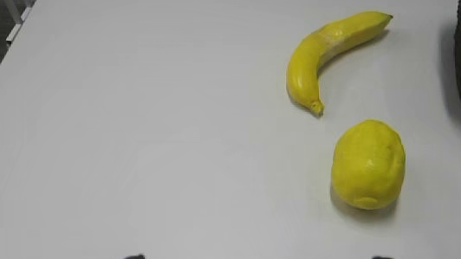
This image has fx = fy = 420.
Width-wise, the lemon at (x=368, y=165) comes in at 2.2 inches.
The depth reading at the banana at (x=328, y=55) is 18.8 inches.
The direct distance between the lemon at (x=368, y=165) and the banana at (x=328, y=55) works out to 7.5 inches.
